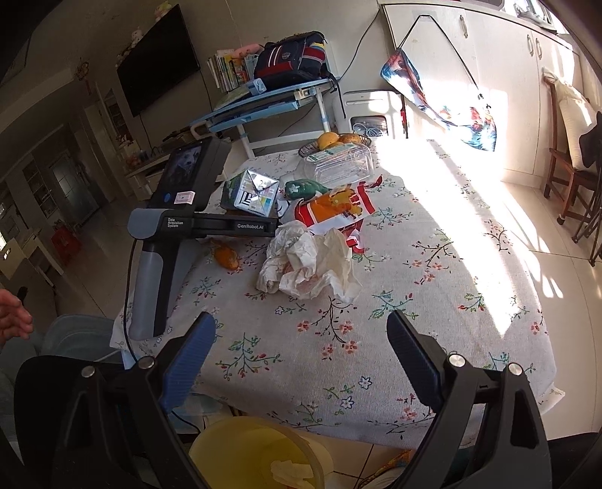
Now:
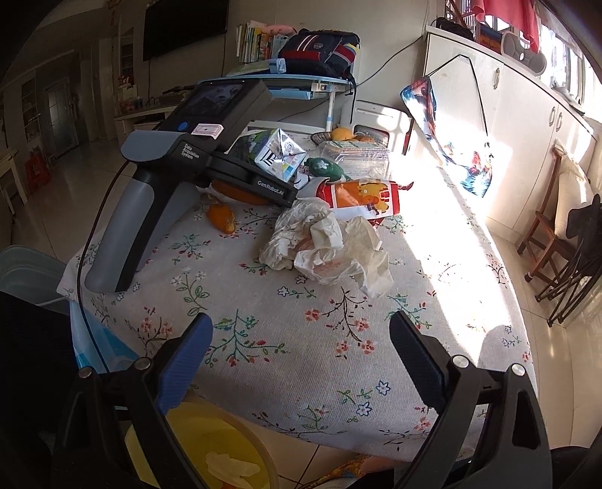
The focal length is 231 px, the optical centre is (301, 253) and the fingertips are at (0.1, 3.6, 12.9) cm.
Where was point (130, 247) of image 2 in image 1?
[156, 301]
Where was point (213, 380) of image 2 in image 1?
[232, 391]
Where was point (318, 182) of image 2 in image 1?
[294, 205]
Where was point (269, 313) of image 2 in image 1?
[268, 331]
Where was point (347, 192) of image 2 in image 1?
[321, 206]
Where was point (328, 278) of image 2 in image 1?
[305, 293]
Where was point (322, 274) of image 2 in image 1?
[303, 291]
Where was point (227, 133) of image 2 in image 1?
[200, 195]
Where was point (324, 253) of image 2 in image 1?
[305, 271]
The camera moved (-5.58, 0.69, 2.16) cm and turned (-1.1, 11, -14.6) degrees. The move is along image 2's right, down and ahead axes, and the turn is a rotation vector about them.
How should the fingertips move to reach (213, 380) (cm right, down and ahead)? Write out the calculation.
Match in image 1: (232, 391)
Lens distortion: too large to triangulate
Depth ~ 12.4 cm
Right of the camera ~ -5.6 cm
Down from the camera ~ 8.2 cm
Offset = (right, down, depth) - fingertips = (-5.6, 8.2, 12.4) - (0.1, 3.6, 12.9) = (-5.7, 4.6, -0.5) cm
Is that point where the fingertips would close? no
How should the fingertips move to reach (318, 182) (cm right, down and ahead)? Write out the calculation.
Match in image 1: (294, 205)
Lens distortion: small
With the camera's turn undone = (294, 205) rotated by (1.1, -11, 14.6) degrees = (263, 193)
Shift in x = 263 - 318 = -55 px
Pixels from centre = 263 - 301 = -38 px
Depth = (focal length * move right - pixels from centre * move ahead) / shift = (231 * (-5.58) - (-38) * 2.16) / (-55) = (-1288.98 - (-82.08)) / (-55) = -1206.9 / (-55) = 21.9 cm
Right of the camera ~ 1.7 cm
Down from the camera ~ -6.9 cm
Offset = (right, down, depth) - fingertips = (1.7, -6.9, 21.9) - (0.1, 3.6, 12.9) = (1.6, -10.5, 9.0) cm
Is that point where the fingertips would close? no
